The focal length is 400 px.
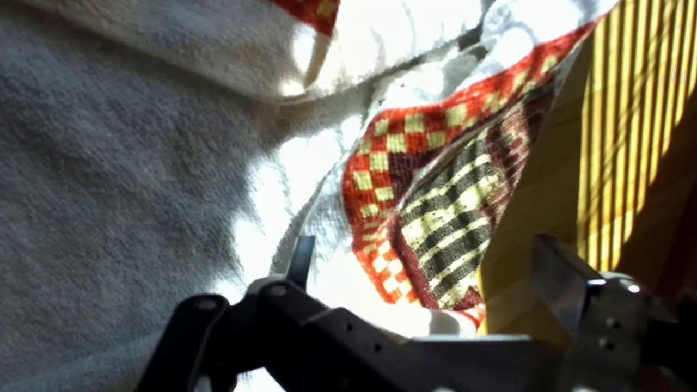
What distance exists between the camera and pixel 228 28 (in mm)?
144

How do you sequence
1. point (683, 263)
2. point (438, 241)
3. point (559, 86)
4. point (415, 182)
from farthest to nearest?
point (683, 263) > point (559, 86) > point (438, 241) > point (415, 182)

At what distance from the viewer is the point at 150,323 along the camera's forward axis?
16.3cm

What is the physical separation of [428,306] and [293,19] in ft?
0.526

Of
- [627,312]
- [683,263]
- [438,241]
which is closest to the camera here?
[627,312]

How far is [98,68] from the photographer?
0.132m

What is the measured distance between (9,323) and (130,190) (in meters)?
0.061

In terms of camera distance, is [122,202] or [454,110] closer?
[122,202]

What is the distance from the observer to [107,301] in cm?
15.2

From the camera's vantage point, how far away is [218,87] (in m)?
0.150

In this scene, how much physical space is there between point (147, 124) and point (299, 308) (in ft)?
0.294

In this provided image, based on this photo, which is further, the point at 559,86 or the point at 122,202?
the point at 559,86

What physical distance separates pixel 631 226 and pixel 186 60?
0.367 m

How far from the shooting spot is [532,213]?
10.77 inches

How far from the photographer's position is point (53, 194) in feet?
0.446

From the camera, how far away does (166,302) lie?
0.537ft

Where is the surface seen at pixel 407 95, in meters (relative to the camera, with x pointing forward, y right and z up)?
(0.184, 0.025, 0.048)

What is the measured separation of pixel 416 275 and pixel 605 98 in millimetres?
189

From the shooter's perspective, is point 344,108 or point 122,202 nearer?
point 122,202

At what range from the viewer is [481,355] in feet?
0.298

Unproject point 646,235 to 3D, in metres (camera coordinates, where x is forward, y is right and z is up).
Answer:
(0.359, 0.264, -0.033)

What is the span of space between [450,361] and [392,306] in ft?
0.414

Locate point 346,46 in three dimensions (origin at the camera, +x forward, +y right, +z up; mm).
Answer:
(163, -2, 62)
